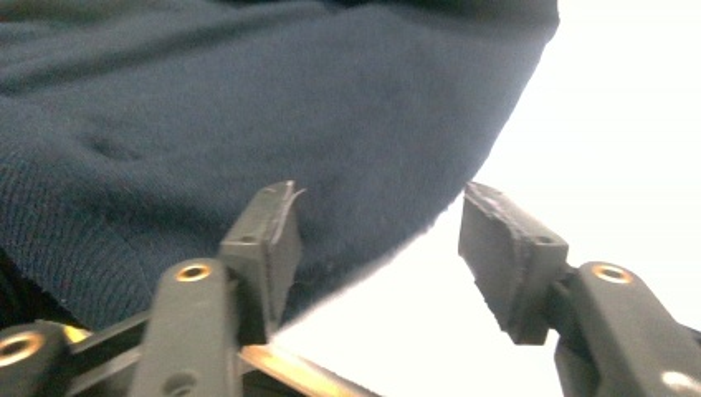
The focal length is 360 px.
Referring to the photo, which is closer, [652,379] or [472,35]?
[652,379]

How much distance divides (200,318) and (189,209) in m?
0.115

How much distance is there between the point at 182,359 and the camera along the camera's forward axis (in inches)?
1.98

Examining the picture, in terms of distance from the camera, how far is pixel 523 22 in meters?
0.232

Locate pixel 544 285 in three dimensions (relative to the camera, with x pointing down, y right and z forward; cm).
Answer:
(1.8, 4.1, 7.4)

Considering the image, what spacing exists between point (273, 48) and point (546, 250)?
0.220 m

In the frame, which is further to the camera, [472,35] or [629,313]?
[472,35]

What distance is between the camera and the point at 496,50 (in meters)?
0.227

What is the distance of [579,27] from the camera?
243mm

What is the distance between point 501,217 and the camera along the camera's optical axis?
83 mm

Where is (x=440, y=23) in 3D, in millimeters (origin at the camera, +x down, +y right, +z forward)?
(-118, 61, 242)

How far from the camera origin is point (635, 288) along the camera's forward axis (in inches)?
2.49

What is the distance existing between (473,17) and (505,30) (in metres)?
0.022

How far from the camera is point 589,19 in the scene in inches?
9.82

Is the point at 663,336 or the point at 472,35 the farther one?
the point at 472,35

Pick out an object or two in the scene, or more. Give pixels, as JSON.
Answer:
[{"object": "vest", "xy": [248, 106]}]

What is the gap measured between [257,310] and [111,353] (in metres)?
0.026

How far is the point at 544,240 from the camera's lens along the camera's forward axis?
0.241 feet
